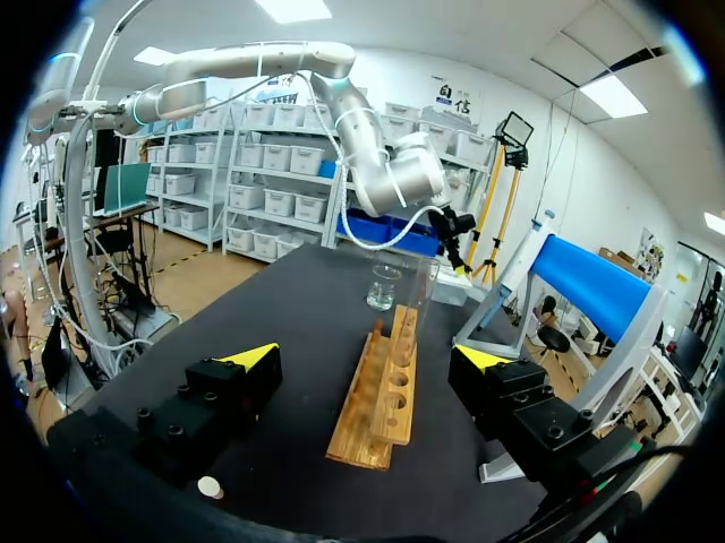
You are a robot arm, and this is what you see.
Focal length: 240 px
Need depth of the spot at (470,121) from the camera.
195.2 centimeters
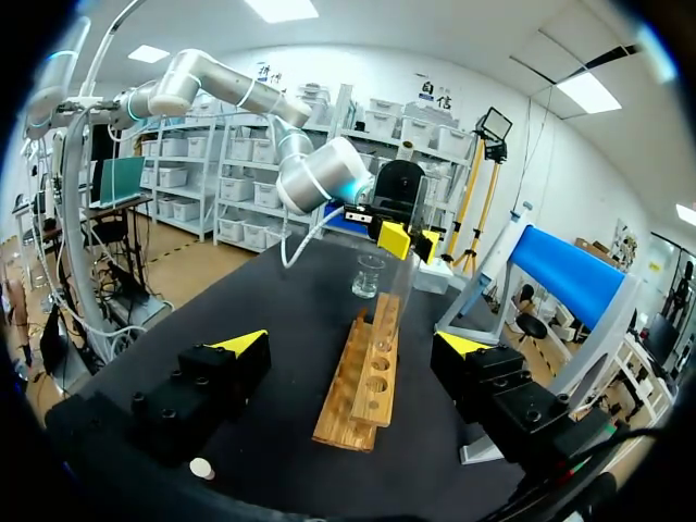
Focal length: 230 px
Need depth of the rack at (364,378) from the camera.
20.2 centimeters
